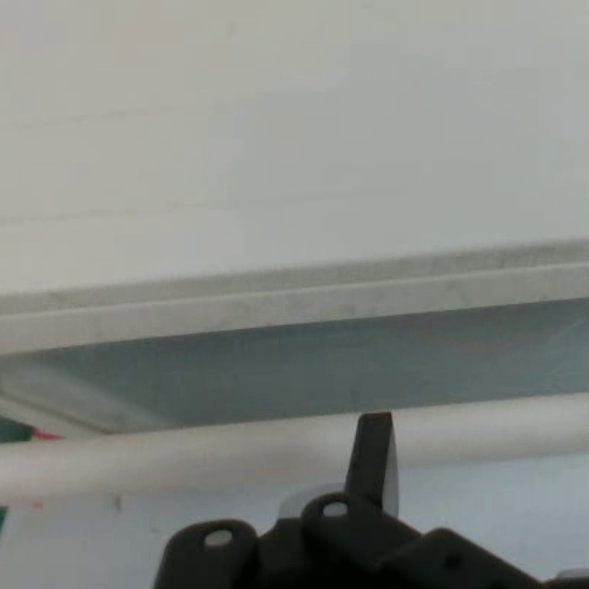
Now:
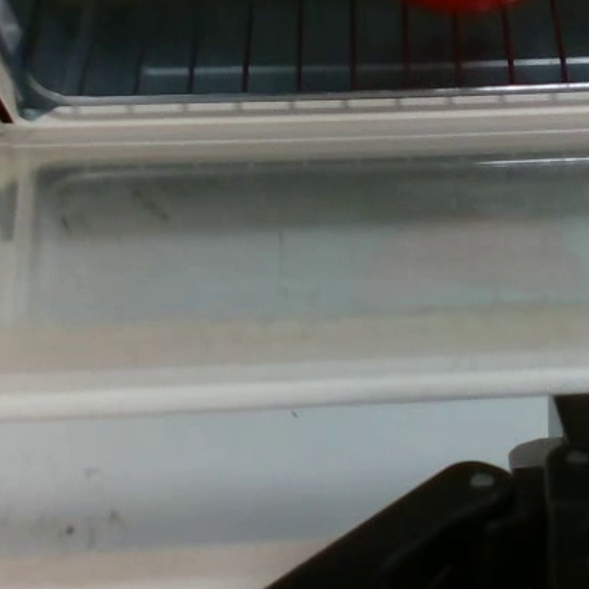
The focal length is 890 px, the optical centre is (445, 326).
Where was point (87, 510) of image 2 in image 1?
out of view
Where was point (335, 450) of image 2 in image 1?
out of view
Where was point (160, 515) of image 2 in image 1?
out of view
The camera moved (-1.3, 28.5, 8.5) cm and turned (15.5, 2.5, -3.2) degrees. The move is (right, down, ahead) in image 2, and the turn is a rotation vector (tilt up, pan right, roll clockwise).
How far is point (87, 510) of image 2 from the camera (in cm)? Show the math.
Same point in image 1: out of view, so can't triangulate
Depth by eye ~ 34.4 cm
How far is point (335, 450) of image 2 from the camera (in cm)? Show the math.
Same point in image 1: out of view, so can't triangulate
Depth by eye ~ 35.7 cm
